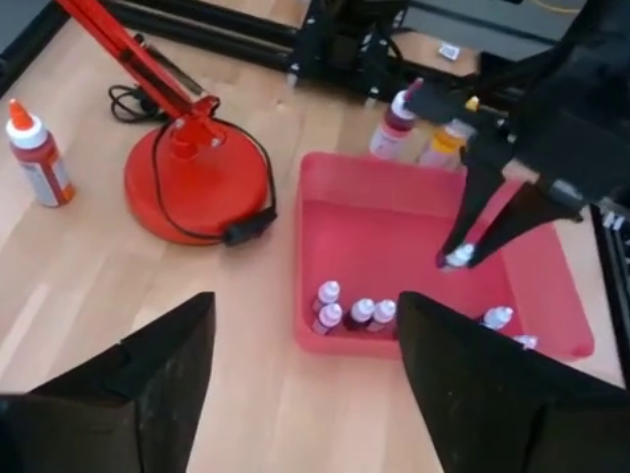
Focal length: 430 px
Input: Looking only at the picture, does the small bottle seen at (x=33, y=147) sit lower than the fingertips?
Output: no
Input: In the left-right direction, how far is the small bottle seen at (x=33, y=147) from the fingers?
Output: left by 20.6 centimetres
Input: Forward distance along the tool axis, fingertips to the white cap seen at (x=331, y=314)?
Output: approx. 22.7 centimetres
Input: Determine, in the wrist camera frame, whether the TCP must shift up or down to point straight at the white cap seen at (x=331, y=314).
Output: down
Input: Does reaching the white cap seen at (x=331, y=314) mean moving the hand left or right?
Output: right
